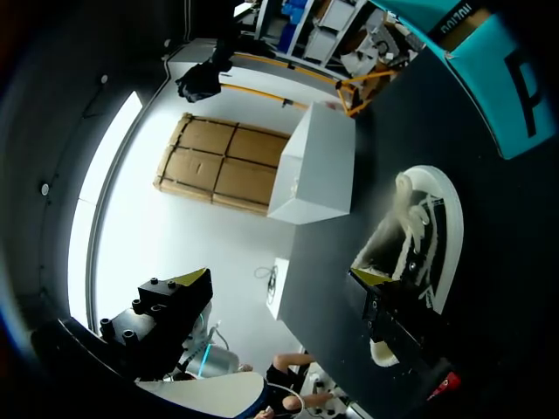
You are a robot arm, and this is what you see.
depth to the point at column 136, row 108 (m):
1.32
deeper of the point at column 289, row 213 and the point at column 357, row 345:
point at column 289, row 213
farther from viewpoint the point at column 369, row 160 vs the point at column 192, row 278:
point at column 369, row 160
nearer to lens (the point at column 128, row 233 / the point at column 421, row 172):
point at column 421, row 172
